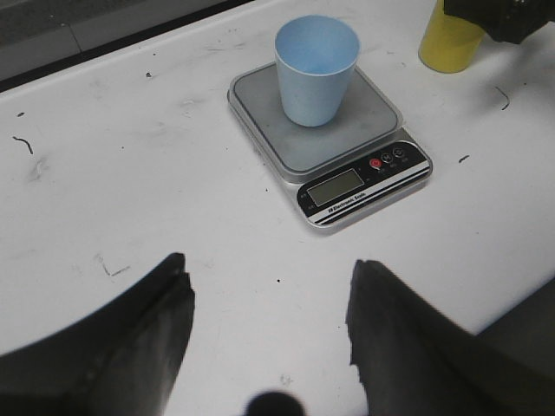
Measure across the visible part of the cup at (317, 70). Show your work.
Actual span: about 6.5 cm
Edges: (277, 70), (352, 70)
Apparent span = 352 - 277 = 75 px
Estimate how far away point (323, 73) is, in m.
0.427
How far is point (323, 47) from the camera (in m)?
0.403
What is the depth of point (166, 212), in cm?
41.7
